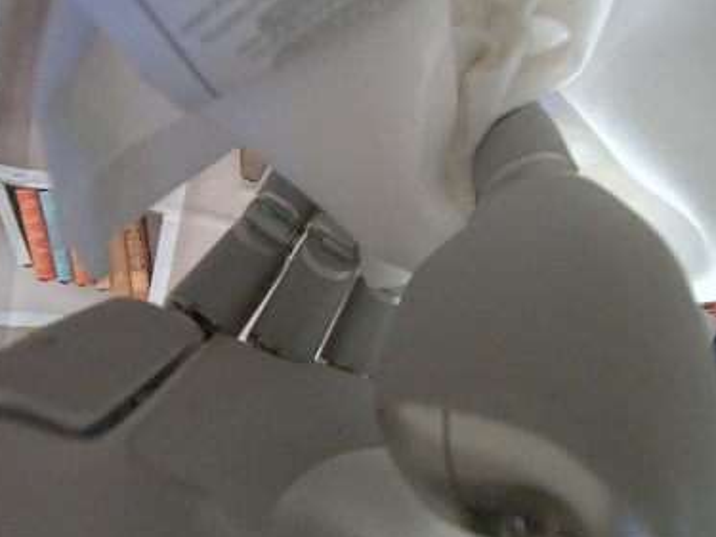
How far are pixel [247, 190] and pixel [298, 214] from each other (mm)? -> 444
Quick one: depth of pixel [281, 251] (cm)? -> 11.6
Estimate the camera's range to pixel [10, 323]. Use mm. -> 521
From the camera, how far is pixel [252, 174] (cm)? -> 53.6
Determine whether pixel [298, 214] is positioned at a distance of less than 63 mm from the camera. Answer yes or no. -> No.
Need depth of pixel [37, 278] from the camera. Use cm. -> 51.4
